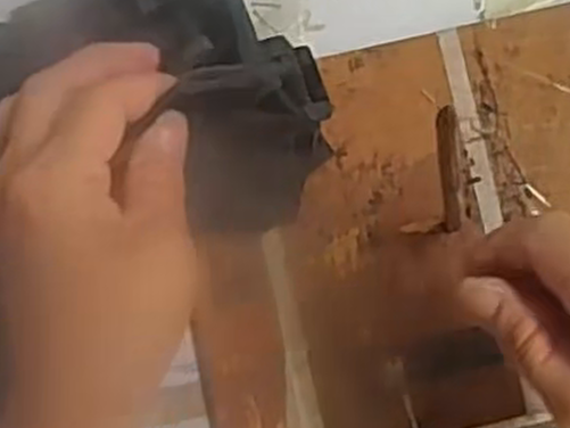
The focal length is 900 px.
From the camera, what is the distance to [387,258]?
16.03 inches

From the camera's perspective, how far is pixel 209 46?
414 millimetres

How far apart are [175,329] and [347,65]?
168 mm

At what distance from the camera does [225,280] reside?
1.364 ft

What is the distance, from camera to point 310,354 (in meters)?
0.41

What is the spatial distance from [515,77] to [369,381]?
15.3 cm

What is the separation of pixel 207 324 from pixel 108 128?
0.14 meters

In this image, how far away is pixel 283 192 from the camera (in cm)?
41.2

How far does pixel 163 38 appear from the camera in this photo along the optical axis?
411 mm

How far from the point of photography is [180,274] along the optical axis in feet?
0.98

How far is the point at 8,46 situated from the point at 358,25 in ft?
0.54

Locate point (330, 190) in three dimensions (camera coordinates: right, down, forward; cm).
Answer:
(2.1, -1.1, 41.1)

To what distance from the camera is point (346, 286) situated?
16.11 inches

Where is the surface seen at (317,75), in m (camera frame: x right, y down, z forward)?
(0.016, -0.064, 0.415)

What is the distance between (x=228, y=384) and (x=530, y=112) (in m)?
0.18

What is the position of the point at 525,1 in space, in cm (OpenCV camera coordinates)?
(11.5, -10.2, 41.8)

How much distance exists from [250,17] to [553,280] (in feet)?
0.75

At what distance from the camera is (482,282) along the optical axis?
27.4 centimetres
